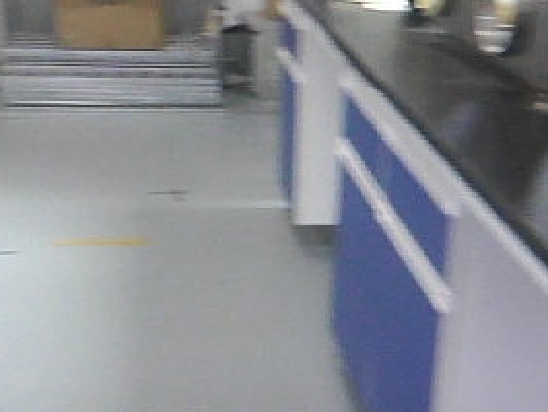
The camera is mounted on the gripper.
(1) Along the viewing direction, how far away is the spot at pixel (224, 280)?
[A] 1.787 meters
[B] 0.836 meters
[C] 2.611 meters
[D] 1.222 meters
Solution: [C]
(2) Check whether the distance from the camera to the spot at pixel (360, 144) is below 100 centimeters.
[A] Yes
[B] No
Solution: [B]
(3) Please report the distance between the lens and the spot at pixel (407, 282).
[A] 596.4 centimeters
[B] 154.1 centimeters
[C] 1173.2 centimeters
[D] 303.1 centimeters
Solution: [B]
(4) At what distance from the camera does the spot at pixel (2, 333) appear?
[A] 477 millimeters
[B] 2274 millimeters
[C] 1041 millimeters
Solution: [B]
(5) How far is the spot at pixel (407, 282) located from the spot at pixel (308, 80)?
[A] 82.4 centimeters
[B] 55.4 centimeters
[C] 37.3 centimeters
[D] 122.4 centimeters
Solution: [D]
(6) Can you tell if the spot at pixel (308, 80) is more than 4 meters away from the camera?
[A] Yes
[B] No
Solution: [B]
